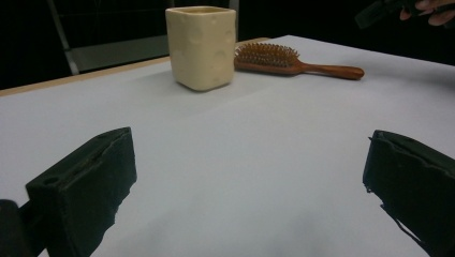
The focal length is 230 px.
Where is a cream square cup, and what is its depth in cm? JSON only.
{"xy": [201, 25], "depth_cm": 30.1}
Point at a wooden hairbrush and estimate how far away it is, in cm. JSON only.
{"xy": [261, 57], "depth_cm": 41.3}
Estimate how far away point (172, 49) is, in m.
0.353
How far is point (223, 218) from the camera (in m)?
0.168
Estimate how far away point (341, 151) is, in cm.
23.8
